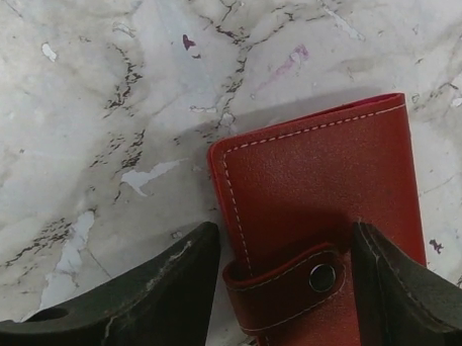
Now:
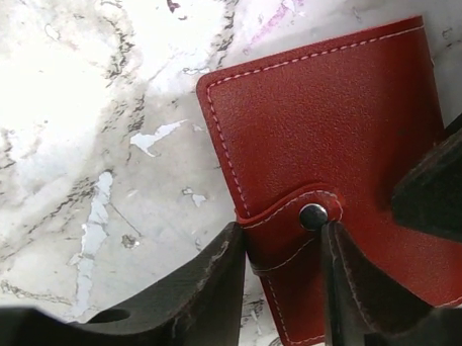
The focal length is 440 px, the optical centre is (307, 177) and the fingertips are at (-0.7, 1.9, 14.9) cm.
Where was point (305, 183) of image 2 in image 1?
[314, 243]
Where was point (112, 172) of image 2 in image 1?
[95, 212]
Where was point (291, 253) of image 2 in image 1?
[295, 312]
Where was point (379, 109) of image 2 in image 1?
[371, 178]
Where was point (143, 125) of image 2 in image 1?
[138, 162]
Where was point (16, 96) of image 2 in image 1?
out of view
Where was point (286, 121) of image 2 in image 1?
[295, 186]
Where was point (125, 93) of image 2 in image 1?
[124, 126]
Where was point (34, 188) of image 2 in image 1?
out of view
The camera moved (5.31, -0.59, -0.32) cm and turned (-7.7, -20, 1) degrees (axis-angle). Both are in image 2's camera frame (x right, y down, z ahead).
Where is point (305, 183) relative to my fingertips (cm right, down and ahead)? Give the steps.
Match in image 1: (314, 243)
Lens distortion: small
With the camera's turn undone = (314, 243) rotated by (7.7, 20, -1) degrees = (475, 184)
Parallax in x = 475 - 305 = 170 px
Pixels from centre = 475 - 307 = 168 px
Depth = (focal length * move right - pixels from centre * move ahead) / parallax = (440 * 5.31 - 168 * (-0.32)) / 170 = (2336.4 - (-53.76)) / 170 = 2390.16 / 170 = 14.1 cm
Right of the camera = (x - centre x) * depth / focal length = (305 - 307) * 14.1 / 440 = -0.1 cm
Down from the camera = (y - centre y) * depth / focal length = (183 - 177) * 14.1 / 440 = 0.2 cm
Offset = (right, down, depth) - fingertips = (-0.1, 0.2, 14.1) - (-0.7, 1.9, 14.9) = (0.6, -1.7, -0.8) cm
If I closed now, would that point be between the fingertips? maybe
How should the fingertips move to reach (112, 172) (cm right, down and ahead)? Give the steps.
Match in image 1: (95, 212)
Lens distortion: small
With the camera's turn undone = (95, 212) rotated by (7.7, 20, -1) degrees = (263, 154)
Parallax in x = 263 - 112 = 151 px
Pixels from centre = 263 - 307 = -44 px
Depth = (focal length * move right - pixels from centre * move ahead) / parallax = (440 * 5.31 - (-44) * (-0.32)) / 151 = (2336.4 - 14.08) / 151 = 2322.32 / 151 = 15.4 cm
Right of the camera = (x - centre x) * depth / focal length = (112 - 307) * 15.4 / 440 = -6.8 cm
Down from the camera = (y - centre y) * depth / focal length = (172 - 177) * 15.4 / 440 = -0.2 cm
Offset = (right, down, depth) - fingertips = (-6.8, -0.2, 15.4) - (-0.7, 1.9, 14.9) = (-6.1, -2.1, 0.5) cm
If I closed now, would that point be between the fingertips? no
